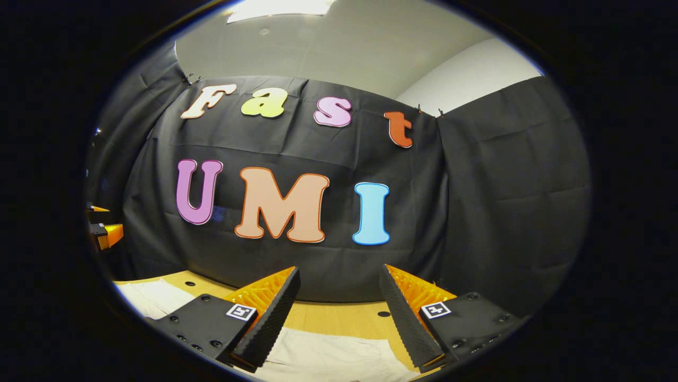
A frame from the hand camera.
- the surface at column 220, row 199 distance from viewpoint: 52.0 centimetres
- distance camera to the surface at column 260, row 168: 57.3 centimetres
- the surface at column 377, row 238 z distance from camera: 67.3 centimetres
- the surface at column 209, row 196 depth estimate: 50.7 centimetres
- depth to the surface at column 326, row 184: 63.9 centimetres
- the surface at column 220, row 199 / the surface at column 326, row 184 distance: 41.8 centimetres
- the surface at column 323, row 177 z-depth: 64.0 centimetres
